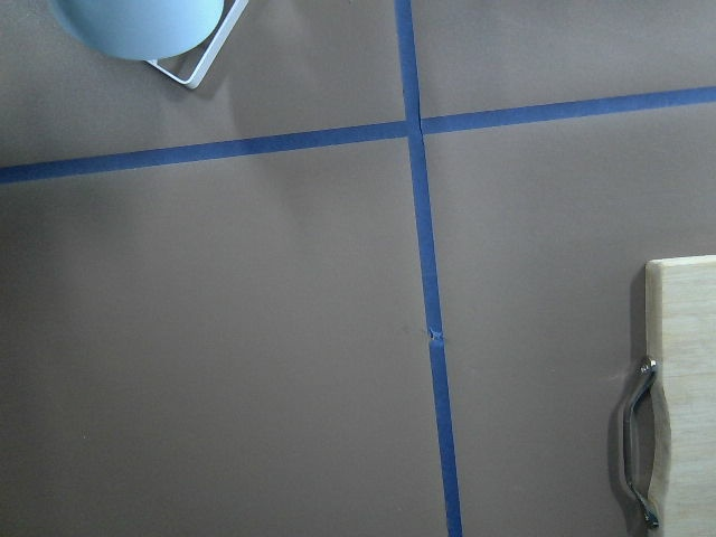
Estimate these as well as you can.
The picture puts the point at x=486, y=297 at a depth of 0.34 m.
In the real scene, the point at x=425, y=401 and the point at x=429, y=462 are separated by 0.04 m, point to point.
The point at x=429, y=462 sits 0.35 m from the camera.
